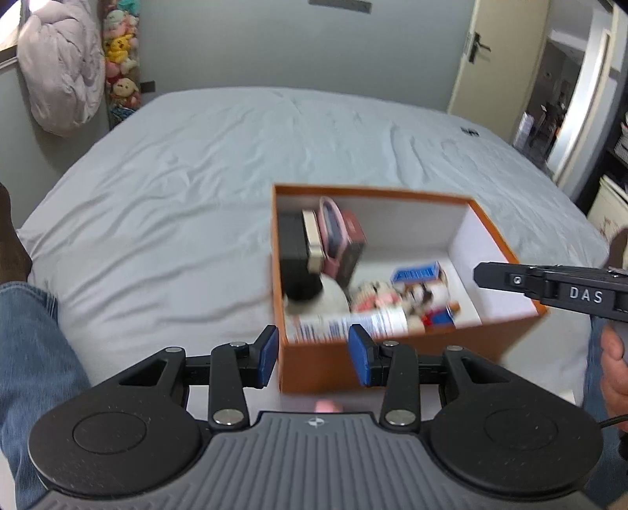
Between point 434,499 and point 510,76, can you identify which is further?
point 510,76

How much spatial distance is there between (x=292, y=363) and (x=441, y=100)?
2.23 m

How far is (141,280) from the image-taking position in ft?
1.16

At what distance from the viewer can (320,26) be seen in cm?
142.1

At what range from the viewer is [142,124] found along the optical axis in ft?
2.41

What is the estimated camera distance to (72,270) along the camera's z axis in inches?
13.46

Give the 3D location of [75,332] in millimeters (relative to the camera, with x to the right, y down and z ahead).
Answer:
(-318, 90, 283)

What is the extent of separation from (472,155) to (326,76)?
127.8 centimetres

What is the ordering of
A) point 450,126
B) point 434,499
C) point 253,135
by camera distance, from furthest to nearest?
point 450,126, point 253,135, point 434,499

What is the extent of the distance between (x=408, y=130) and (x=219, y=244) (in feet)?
2.63

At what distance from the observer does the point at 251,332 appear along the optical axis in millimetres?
332

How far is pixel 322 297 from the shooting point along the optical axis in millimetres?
276

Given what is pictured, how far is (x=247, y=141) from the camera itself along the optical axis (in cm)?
67.2

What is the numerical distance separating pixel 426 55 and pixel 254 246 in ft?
6.54

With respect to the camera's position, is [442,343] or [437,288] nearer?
[442,343]

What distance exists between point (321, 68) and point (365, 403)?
1968 millimetres

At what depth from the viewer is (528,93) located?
166.9cm

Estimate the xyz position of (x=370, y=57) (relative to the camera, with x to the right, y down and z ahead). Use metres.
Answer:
(0.356, -1.372, 1.579)

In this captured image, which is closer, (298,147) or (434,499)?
(434,499)

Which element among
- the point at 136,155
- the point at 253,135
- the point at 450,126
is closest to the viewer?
the point at 136,155

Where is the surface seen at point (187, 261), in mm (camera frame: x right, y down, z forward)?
(-183, -4, 389)

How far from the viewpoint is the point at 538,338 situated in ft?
1.22

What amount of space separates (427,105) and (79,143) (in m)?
2.38
